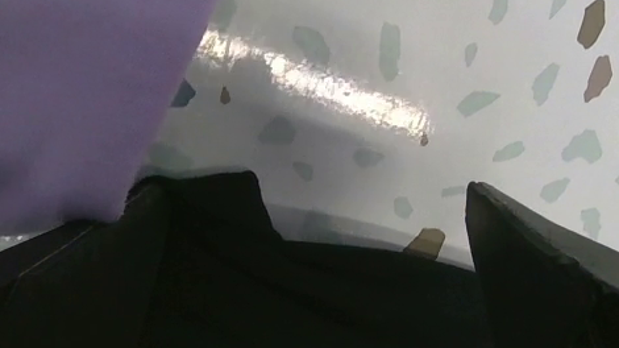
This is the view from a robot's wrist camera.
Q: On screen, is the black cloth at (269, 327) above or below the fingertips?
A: below
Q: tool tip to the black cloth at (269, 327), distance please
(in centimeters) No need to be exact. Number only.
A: 7
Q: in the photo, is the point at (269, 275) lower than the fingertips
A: yes
